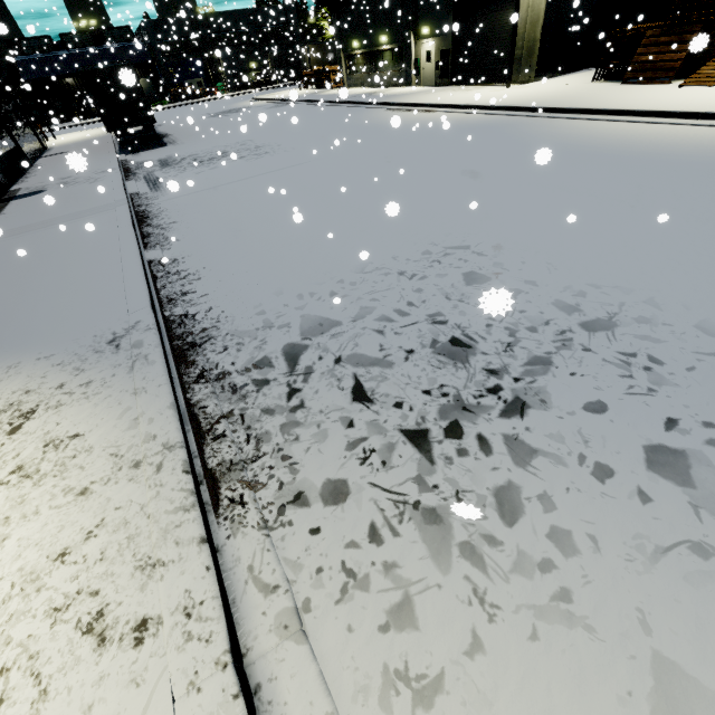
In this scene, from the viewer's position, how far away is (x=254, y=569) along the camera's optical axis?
2.64 meters

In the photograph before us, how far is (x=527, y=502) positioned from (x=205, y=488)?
9.04 feet

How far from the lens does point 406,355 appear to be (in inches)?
171

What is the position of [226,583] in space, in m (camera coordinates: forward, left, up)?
(2.61, 0.96, -1.65)

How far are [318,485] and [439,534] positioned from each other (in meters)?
1.09

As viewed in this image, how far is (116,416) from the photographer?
3814 mm

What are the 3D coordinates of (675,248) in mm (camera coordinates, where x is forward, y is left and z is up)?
(5426, -4824, 1653)

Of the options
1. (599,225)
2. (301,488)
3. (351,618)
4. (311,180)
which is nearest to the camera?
(351,618)

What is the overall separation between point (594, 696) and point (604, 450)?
1.74 metres

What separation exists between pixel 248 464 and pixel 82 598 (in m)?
1.45

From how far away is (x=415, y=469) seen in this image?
3.18 meters

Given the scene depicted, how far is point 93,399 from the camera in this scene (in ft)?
13.4

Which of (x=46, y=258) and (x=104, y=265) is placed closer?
(x=104, y=265)

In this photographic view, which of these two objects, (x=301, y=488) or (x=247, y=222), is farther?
(x=247, y=222)

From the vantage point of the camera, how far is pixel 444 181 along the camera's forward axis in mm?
9359

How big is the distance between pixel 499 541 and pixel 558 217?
21.0ft

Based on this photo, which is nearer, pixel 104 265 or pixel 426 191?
pixel 104 265

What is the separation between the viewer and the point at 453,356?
4227 mm

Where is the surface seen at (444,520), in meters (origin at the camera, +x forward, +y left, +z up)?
(2.81, -0.68, -1.28)

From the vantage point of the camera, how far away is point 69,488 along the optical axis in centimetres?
318

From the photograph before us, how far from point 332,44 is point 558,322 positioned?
179 feet

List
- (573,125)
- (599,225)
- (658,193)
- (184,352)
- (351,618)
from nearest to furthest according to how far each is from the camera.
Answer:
1. (351,618)
2. (184,352)
3. (599,225)
4. (658,193)
5. (573,125)

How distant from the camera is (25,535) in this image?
2887 mm
